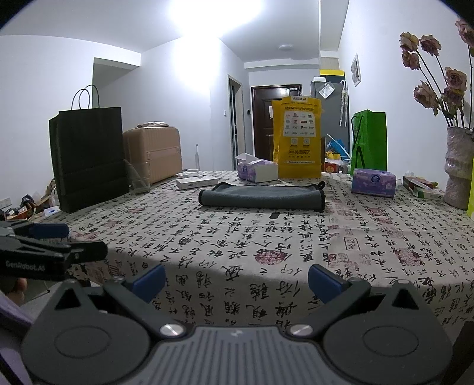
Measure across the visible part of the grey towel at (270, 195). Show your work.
True size ≈ 29.2 cm
Edges: (198, 195), (324, 195)
Size in pixels = 324 - 198 = 126 px
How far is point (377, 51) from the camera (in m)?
1.108
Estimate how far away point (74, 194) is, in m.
0.546
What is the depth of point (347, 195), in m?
0.563
